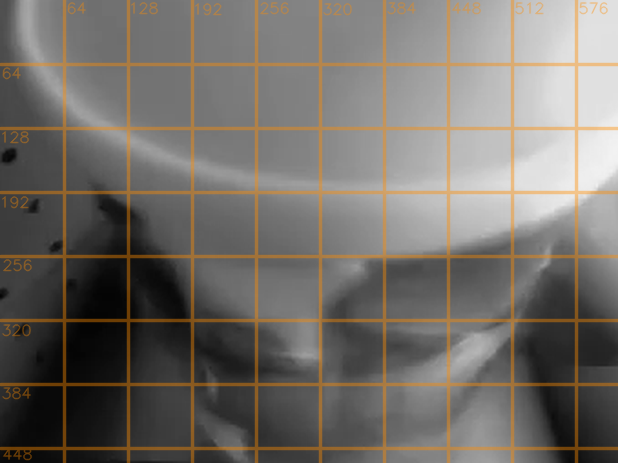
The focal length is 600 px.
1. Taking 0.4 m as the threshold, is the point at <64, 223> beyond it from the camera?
no
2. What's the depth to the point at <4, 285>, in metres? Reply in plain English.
Approximately 0.210 m.
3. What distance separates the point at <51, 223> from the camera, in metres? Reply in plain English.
It's 0.213 m away.
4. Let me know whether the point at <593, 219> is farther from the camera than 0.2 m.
yes
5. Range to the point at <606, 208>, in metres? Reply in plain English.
Maybe 0.315 m.
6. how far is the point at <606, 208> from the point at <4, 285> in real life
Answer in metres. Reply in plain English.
0.283 m or so.
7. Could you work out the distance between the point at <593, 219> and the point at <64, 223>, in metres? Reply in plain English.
Best guess: 0.250 m.
